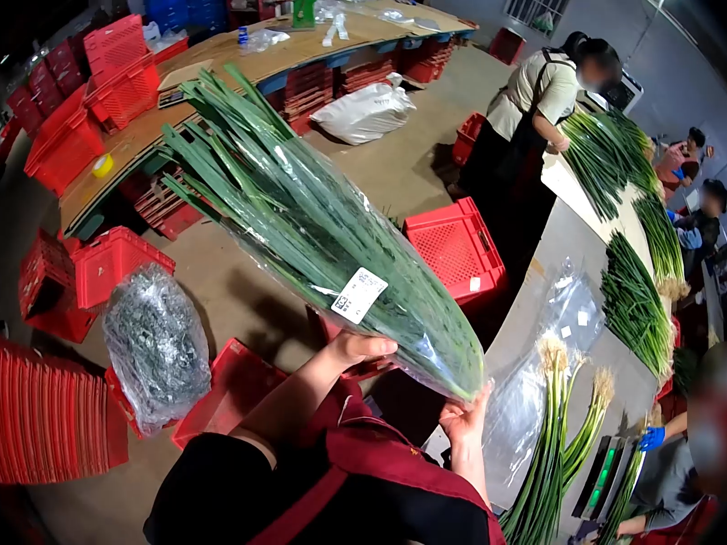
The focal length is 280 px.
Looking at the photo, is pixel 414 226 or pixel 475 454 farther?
pixel 414 226

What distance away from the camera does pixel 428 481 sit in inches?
8.65

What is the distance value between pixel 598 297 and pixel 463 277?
0.611 metres

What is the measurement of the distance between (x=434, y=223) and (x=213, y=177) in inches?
41.22

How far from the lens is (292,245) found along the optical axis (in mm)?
235

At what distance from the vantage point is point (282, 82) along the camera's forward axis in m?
1.184

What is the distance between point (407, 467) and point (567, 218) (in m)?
1.186

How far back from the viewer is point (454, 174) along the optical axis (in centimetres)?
199.1

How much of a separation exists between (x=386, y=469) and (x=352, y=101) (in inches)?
86.74

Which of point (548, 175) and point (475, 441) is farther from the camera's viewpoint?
point (548, 175)

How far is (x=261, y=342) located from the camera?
4.737 ft

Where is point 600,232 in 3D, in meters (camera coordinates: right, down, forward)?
(1.152, -0.197, 0.980)

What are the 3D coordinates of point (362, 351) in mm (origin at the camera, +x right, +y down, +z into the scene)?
(-1, 81, 282)

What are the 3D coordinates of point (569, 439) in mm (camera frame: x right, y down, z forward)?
(732, 597, 652)

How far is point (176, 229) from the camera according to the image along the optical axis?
152.6 centimetres

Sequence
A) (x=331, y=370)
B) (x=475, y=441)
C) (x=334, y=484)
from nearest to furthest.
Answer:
(x=334, y=484), (x=331, y=370), (x=475, y=441)

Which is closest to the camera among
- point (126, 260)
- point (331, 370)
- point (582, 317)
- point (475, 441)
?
point (331, 370)

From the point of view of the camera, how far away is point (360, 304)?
0.254m

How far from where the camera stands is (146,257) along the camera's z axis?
1.136 metres

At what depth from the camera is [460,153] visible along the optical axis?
204.0cm

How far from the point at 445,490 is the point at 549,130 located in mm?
1359

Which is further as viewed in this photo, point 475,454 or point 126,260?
point 126,260

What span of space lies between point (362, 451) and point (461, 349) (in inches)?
6.82
